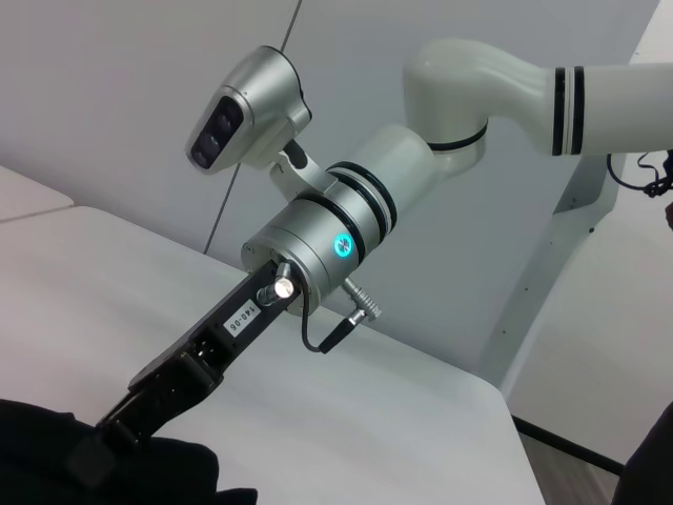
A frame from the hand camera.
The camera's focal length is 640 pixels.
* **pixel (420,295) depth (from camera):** 81 centimetres
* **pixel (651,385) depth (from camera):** 246 centimetres
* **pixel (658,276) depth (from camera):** 233 centimetres
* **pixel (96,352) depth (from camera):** 49 centimetres
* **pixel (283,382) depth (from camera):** 56 centimetres
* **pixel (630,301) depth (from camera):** 237 centimetres
